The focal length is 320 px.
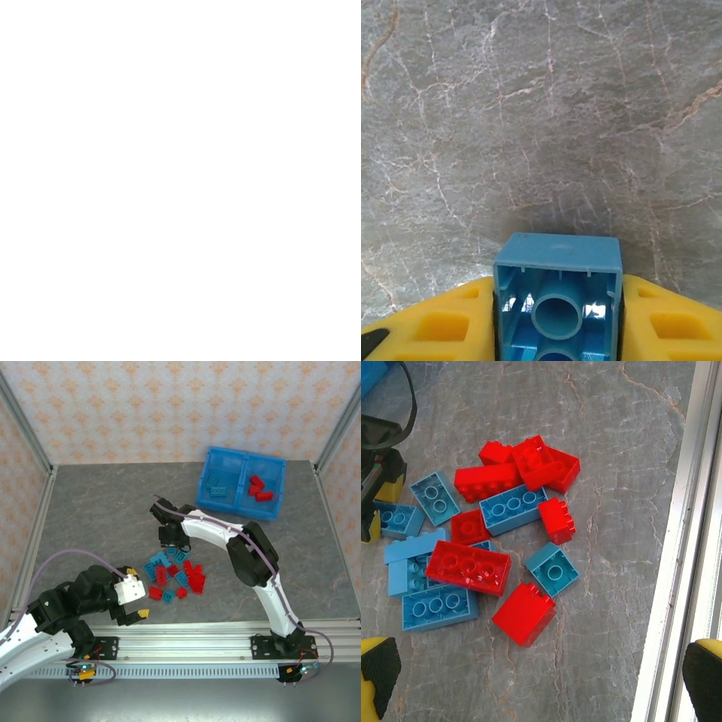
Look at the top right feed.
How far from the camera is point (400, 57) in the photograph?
0.101 m

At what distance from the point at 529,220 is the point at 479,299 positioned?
32mm

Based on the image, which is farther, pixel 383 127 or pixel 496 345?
pixel 383 127

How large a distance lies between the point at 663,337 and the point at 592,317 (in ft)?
0.108

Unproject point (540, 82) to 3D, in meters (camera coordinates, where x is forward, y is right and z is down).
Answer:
(0.093, 0.000, -0.029)

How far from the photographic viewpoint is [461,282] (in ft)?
0.371

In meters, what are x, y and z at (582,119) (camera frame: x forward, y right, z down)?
(0.093, 0.012, -0.018)

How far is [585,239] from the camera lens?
0.306 feet

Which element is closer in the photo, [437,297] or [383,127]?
[437,297]

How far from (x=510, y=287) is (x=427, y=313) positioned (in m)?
0.022

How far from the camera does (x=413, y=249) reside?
11.4 cm

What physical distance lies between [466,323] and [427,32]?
82mm

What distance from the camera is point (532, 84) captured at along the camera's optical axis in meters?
0.094

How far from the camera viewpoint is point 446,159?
0.105 m

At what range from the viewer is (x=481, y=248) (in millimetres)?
109

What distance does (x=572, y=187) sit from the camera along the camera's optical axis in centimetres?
9.8

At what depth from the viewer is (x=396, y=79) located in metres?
0.103

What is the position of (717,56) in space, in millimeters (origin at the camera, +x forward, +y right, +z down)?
(82, 47, -33)

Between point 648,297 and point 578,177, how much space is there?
3.8 cm

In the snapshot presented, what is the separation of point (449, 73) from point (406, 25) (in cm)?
2.0
